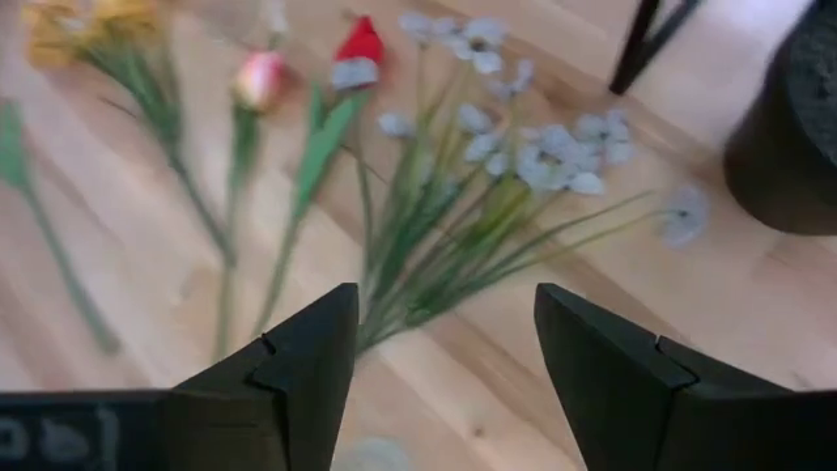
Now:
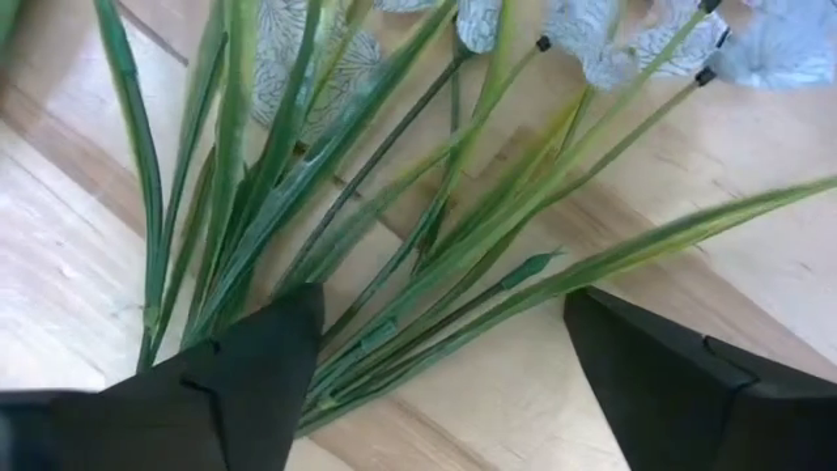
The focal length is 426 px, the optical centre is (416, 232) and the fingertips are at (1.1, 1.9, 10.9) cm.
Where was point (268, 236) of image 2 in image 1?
[414, 244]
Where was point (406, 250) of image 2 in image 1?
[458, 247]
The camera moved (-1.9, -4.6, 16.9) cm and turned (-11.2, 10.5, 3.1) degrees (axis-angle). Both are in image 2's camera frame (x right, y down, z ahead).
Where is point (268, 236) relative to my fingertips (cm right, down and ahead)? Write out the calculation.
Match in image 1: (414, 244)
Lens distortion: small
With the camera's turn undone = (414, 244) rotated by (11.2, -10.5, -3.1) degrees = (333, 162)
Shift in y = 162 - 236 = -74 px
Pixels from centre = 162 - 232 = -70 px
Depth = (focal length * move down - pixels from centre * move ahead) / shift = (426 * (-4.6) - (-70) * 16.9) / (-74) = (-1959.6 - (-1183)) / (-74) = -776.6 / (-74) = 10.5 cm
Right of the camera = (x - centre x) * depth / focal length = (268 - 416) * 10.5 / 426 = -3.6 cm
Down from the camera = (y - centre y) * depth / focal length = (236 - 232) * 10.5 / 426 = 0.1 cm
Offset = (right, down, depth) - fingertips = (-3.6, 0.1, 10.5) - (1.1, 1.9, 10.9) = (-4.7, -1.8, -0.4) cm
Between the fingers? maybe
